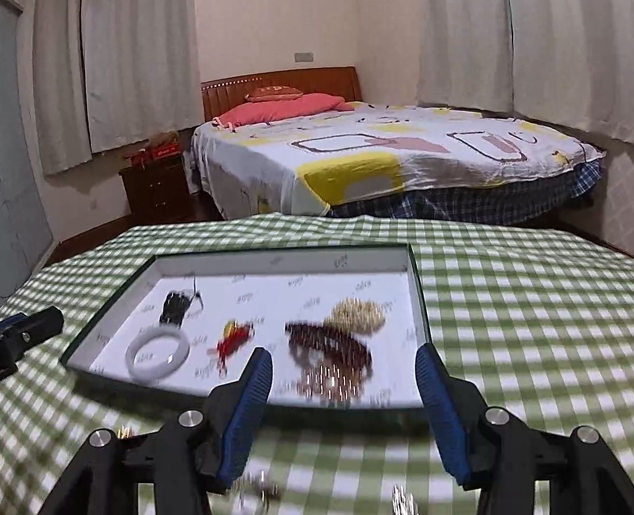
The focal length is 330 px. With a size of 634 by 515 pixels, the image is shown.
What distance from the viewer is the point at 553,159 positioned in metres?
0.87

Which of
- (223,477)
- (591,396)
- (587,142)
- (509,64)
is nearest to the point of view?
(223,477)

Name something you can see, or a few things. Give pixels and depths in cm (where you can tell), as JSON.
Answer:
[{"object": "bed", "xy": [384, 160], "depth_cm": 60.8}, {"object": "bracelet", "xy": [330, 346]}]

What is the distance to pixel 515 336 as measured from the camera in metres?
0.24

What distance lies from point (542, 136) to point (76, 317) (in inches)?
58.93

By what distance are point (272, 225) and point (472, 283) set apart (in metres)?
0.33

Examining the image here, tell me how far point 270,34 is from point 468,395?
2830 mm

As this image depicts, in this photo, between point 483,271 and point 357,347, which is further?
point 483,271

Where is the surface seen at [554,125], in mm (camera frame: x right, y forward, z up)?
(1114, 1155, 656)

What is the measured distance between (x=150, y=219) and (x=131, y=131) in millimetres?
675

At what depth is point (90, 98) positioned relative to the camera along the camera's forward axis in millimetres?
1650

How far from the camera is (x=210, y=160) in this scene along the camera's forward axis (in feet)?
4.86

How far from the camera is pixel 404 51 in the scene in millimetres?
1983

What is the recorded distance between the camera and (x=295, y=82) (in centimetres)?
238.8

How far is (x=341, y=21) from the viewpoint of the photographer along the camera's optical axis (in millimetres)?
2338

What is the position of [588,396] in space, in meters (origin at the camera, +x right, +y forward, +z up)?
(0.203, 0.165, -0.103)

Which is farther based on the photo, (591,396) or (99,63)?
(99,63)

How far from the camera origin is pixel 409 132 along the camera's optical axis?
0.94 m
